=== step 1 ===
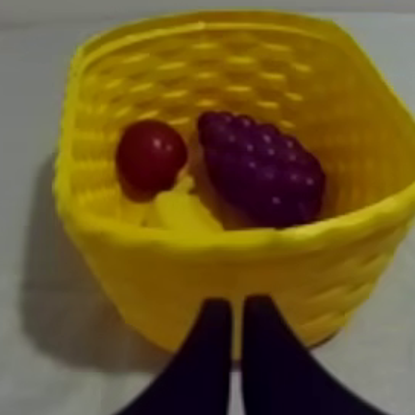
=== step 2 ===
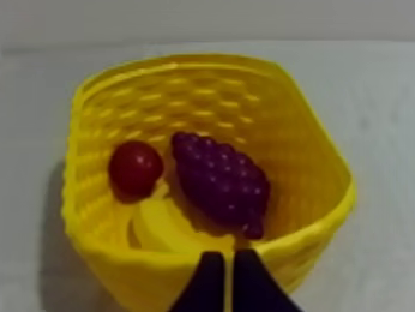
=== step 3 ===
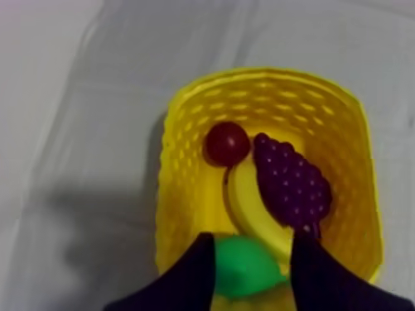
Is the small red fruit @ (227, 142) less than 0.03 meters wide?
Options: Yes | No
No
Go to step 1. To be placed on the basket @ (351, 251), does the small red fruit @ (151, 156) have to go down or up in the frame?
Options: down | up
down
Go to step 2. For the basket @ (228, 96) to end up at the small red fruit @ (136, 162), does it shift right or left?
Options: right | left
left
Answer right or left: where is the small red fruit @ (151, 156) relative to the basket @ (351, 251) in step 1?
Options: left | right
left
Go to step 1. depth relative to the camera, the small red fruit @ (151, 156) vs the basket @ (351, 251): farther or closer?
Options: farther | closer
farther
